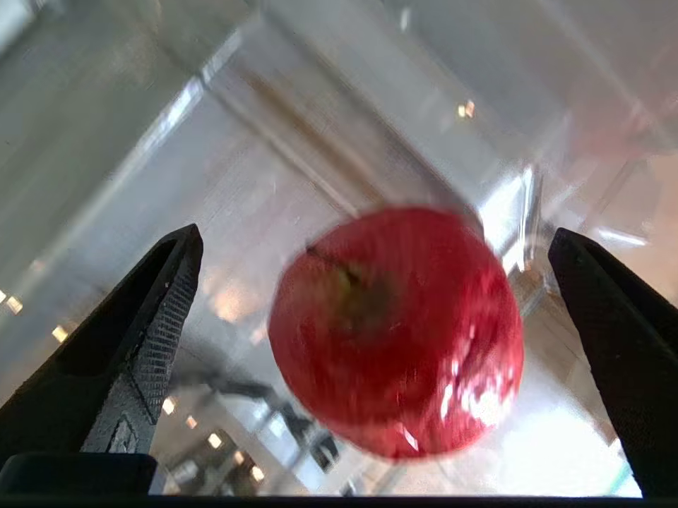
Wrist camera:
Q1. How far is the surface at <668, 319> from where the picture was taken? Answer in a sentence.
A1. In this image, the depth of the surface at <668, 319> is roughly 83 mm.

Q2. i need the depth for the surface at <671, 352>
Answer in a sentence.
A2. Looking through the camera, the surface at <671, 352> is about 76 mm away.

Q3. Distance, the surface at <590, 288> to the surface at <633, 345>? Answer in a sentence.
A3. Measured in 3D, the distance from the surface at <590, 288> to the surface at <633, 345> is 19 mm.

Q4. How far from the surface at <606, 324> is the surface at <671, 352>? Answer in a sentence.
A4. A straight line from the surface at <671, 352> to the surface at <606, 324> would be 17 mm long.

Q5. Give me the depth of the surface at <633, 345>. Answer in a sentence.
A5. The surface at <633, 345> is at a depth of 84 mm.

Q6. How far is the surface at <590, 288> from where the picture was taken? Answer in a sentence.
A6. Relative to the camera, the surface at <590, 288> sits at a depth of 100 mm.

